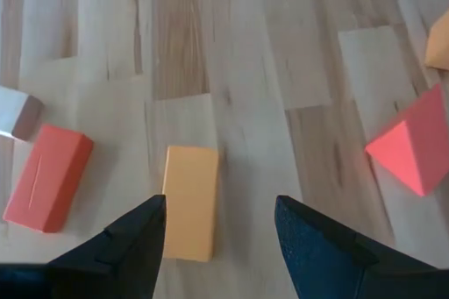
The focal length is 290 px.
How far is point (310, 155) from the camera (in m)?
0.168
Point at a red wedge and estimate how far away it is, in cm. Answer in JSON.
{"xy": [413, 149], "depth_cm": 13.7}
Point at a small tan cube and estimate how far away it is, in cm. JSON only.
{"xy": [7, 112], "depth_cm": 18.1}
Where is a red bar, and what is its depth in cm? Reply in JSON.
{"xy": [48, 177], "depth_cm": 16.5}
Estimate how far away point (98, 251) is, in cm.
6.3
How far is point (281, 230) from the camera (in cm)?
10.1
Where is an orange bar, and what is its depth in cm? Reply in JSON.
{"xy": [190, 202], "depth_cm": 15.4}
